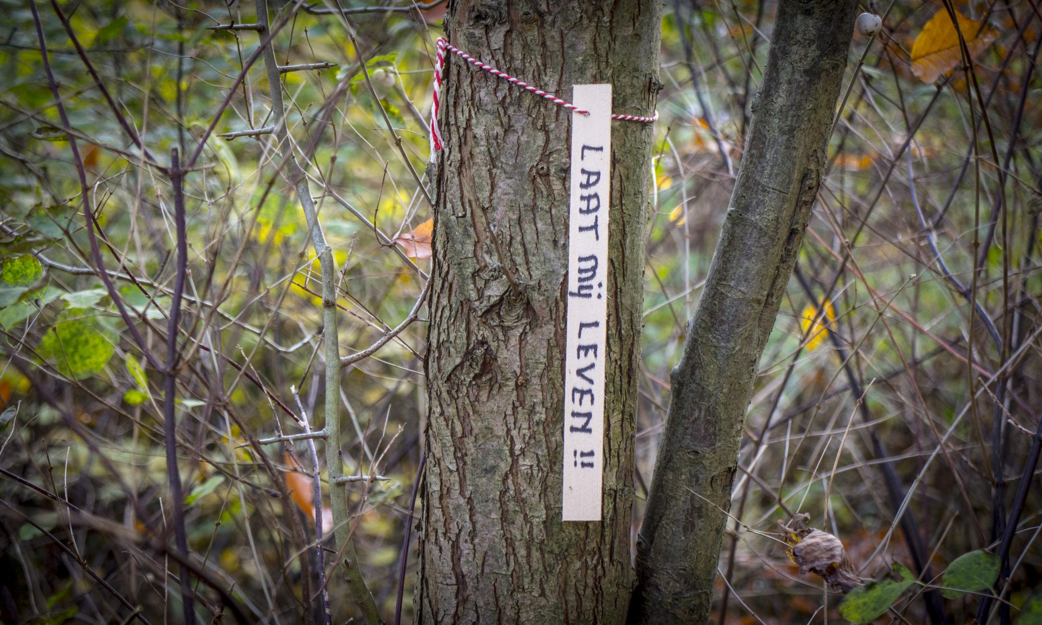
the red and white striped cord or the orange leaf near (946, 44) in front: The red and white striped cord.
distance from camera to the twig near (389, 332): 0.528 metres.
the green leaf near (76, 348) z-depth: 0.569 metres.
distance camera to the handwritten text on sign: 0.446 metres.
the surface at (598, 204) camera depth: 0.443 metres.
